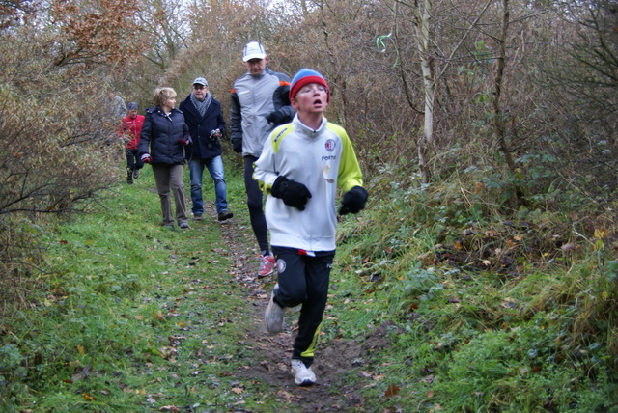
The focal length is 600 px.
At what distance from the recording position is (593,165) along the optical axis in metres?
5.63

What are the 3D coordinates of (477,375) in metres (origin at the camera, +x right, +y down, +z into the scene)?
(1.14, 1.15, 4.09)

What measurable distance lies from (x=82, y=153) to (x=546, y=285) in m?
6.09

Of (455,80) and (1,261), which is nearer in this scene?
(1,261)

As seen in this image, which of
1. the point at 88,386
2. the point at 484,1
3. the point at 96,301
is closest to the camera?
the point at 88,386

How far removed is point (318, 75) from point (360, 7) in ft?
24.4

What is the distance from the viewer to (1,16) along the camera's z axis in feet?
27.9

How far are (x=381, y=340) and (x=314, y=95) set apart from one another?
2252 millimetres

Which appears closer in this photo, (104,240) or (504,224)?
(504,224)

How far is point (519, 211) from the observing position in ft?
21.2

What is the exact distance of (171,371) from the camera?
4.80 meters

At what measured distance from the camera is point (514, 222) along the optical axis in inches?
252

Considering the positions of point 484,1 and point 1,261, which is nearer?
point 1,261

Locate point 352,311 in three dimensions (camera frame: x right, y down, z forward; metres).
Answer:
(0.44, 1.05, 6.07)

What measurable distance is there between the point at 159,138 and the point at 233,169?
23.1 feet

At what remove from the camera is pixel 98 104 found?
10094mm

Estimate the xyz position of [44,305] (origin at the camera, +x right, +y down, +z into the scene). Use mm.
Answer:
(-2207, 827, 5047)

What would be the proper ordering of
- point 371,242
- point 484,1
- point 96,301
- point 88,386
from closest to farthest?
point 88,386, point 96,301, point 371,242, point 484,1

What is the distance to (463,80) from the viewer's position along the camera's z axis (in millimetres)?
8477

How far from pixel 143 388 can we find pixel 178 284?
2.75 meters

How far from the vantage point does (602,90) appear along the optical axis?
16.0 feet

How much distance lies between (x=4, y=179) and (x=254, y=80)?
146 inches

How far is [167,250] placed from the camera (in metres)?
8.69
